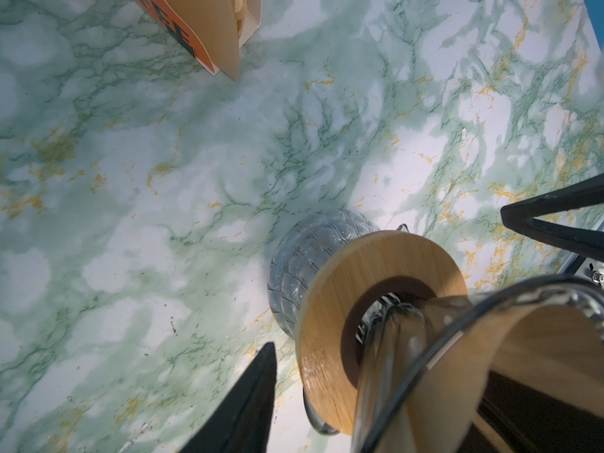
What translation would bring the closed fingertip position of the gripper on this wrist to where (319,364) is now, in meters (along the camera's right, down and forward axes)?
(-0.004, 0.015, 0.026)

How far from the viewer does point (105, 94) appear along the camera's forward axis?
18.7cm

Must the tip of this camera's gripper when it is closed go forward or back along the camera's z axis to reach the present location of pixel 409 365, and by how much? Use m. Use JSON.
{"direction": "back", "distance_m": 0.023}

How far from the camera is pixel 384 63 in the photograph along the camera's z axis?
0.708ft

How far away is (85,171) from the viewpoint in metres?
0.191

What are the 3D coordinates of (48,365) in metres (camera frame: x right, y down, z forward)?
(-0.167, 0.086, 0.205)

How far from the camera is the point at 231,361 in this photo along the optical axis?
8.95 inches

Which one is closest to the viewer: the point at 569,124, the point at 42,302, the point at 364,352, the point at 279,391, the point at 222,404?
the point at 222,404

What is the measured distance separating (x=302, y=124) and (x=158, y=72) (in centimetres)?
10.6

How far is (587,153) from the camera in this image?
0.277 meters

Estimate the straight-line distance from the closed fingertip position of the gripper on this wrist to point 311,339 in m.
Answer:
0.025

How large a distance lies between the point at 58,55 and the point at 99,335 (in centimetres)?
17.5

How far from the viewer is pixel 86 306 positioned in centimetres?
20.3

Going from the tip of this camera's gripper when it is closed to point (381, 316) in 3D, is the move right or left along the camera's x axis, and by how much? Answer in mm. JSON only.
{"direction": "right", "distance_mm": 28}

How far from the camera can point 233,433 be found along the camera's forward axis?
6.5 cm

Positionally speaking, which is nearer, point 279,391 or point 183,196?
point 183,196

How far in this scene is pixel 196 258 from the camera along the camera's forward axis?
0.211 metres

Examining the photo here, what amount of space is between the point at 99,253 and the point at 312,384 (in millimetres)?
171

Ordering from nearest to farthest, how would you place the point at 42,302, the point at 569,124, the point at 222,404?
1. the point at 222,404
2. the point at 42,302
3. the point at 569,124

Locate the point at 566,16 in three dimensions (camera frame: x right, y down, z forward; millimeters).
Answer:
(315, -234, 246)

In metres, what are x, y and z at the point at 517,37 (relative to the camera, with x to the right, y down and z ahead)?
(0.237, -0.195, 0.237)

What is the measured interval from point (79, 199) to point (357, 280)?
7.60 inches

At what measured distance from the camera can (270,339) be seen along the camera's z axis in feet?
0.757

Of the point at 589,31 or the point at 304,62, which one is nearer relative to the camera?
the point at 304,62

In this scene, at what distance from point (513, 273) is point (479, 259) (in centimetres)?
5.8

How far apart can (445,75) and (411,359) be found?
0.841ft

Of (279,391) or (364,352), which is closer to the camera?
(364,352)
